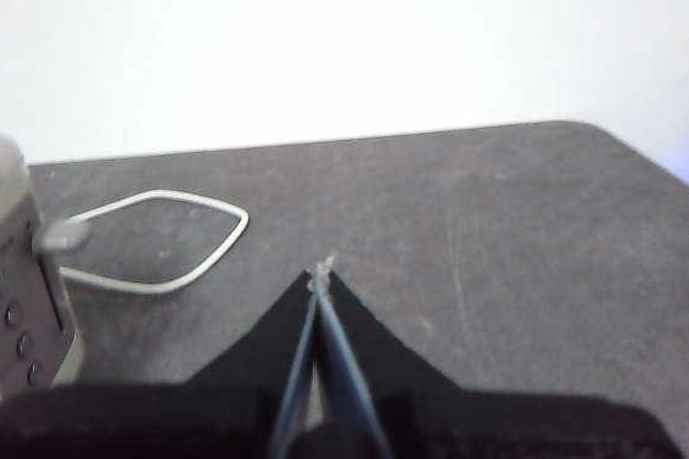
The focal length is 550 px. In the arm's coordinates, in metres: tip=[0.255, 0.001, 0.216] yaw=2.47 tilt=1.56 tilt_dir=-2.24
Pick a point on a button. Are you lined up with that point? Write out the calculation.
Button: pixel (23, 347)
Going straight down, the gripper lands: below the image
Gap right in the image ≈ -0.171 m
Gap up in the image ≈ 0.128 m
Image right, in the arm's axes = (cos(yaw), sin(yaw)) = (cos(2.47), sin(2.47)) = (-0.783, 0.622)
Image up, in the arm's axes = (-sin(yaw), cos(yaw)) = (-0.622, -0.783)
Move = gap right × image right + gap up × image up = -0.171 × (-0.783, 0.622) + 0.128 × (-0.622, -0.783) = (0.054, -0.207) m
Goal = tip + move = (0.255, 0.001) + (0.054, -0.207) = (0.309, -0.206) m
Length of the move = √(0.054² + (-0.207)²) = 0.214 m
Lined up (within 0.02 m)? 0.214 ≥ 0.02, so no
